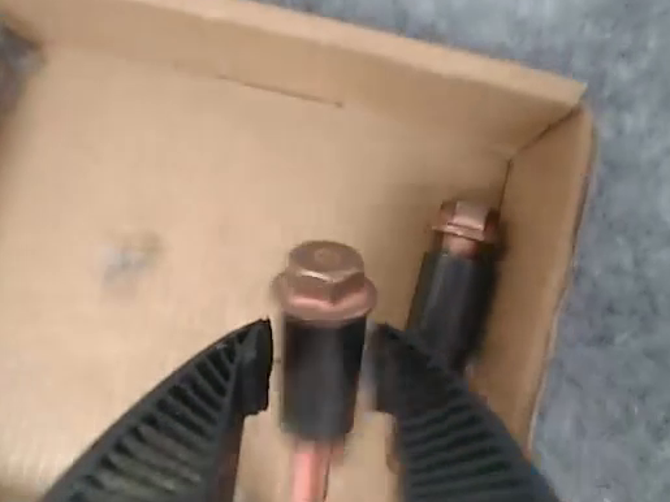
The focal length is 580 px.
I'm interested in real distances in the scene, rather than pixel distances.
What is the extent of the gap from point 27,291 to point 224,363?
0.095 meters

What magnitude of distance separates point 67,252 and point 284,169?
0.228ft

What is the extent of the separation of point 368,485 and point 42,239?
0.401 ft

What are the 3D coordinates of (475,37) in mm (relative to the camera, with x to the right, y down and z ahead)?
(43, -66, 180)

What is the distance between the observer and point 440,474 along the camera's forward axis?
89 millimetres

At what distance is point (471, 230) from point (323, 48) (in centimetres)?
6.1

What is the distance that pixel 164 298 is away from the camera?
176mm

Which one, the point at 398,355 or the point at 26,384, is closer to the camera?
the point at 398,355

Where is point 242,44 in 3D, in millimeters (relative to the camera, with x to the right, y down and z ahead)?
(-24, -54, 154)

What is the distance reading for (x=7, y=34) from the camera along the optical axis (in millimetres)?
178

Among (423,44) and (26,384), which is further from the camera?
(26,384)

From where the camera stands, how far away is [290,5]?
184mm

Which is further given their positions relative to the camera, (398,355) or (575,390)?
(575,390)

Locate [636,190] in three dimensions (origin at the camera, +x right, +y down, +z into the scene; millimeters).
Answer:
(89, -18, 173)

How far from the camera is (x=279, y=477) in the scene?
176mm

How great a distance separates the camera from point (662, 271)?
0.562ft

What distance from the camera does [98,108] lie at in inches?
7.02

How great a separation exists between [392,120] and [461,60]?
0.132 ft

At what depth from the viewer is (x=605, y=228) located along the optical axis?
173mm

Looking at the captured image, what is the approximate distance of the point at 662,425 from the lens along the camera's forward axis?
0.556 feet
